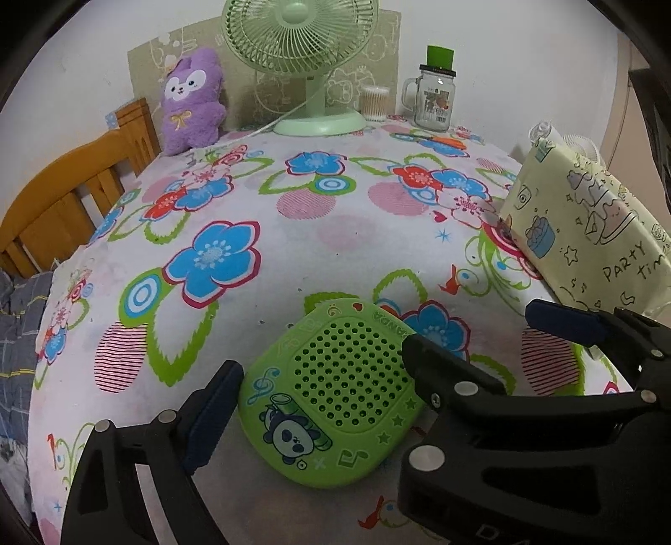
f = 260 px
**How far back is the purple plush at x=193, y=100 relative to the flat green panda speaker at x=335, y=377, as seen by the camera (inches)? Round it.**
The gap is 8 inches.

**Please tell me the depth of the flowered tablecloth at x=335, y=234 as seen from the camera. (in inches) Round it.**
Its depth is about 8 inches.

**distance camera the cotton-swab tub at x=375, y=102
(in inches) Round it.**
Depth: 16 inches.

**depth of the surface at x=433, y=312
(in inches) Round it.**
I'd say 6 inches.

